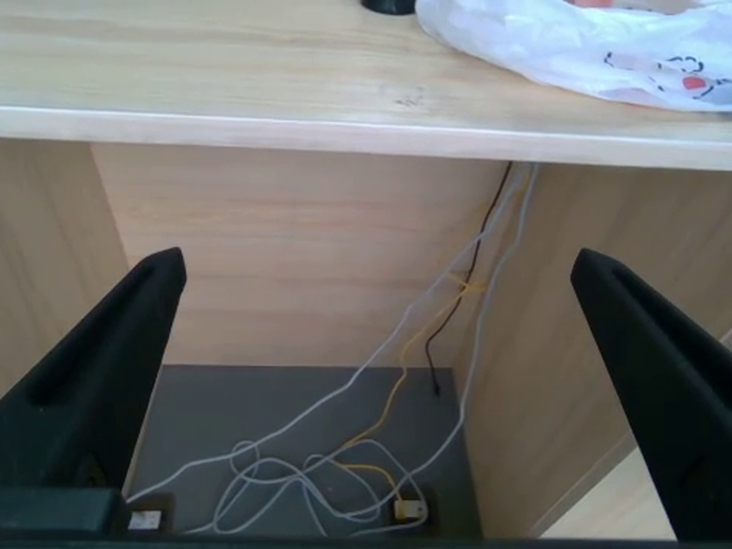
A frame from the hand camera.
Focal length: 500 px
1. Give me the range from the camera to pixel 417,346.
119.0 cm or so.
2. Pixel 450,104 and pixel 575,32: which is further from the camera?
Pixel 450,104 is further.
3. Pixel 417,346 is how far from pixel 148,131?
Around 99.5 cm.
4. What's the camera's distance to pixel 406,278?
It's 104.5 cm away.
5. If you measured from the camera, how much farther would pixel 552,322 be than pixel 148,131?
By about 51.4 cm.
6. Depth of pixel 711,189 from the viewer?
48.8 cm, roughly.
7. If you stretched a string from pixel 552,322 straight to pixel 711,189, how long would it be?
My estimate is 32.4 cm.
